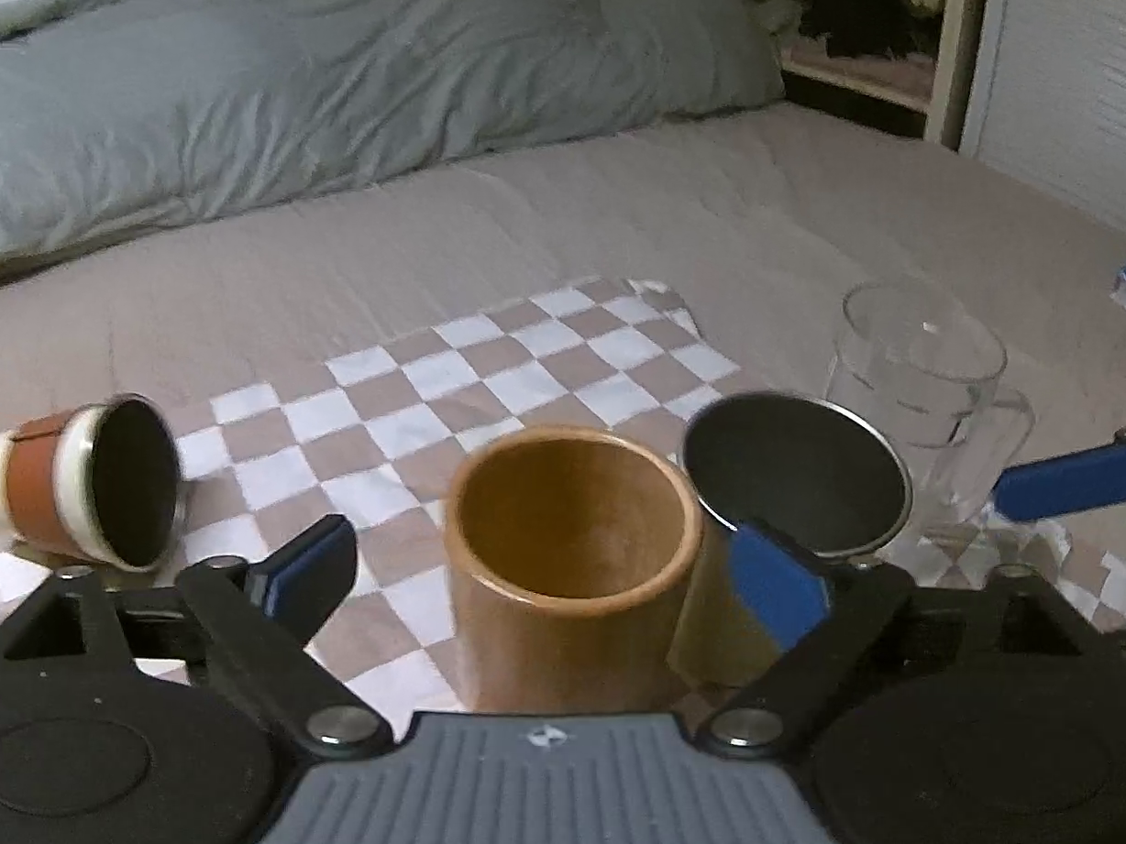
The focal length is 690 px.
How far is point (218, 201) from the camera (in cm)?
84.7
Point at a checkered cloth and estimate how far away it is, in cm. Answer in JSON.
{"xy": [365, 435], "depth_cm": 37.9}
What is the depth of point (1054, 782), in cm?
4.0
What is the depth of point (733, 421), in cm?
24.8
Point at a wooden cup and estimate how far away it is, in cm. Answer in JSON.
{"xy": [574, 531], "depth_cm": 21.7}
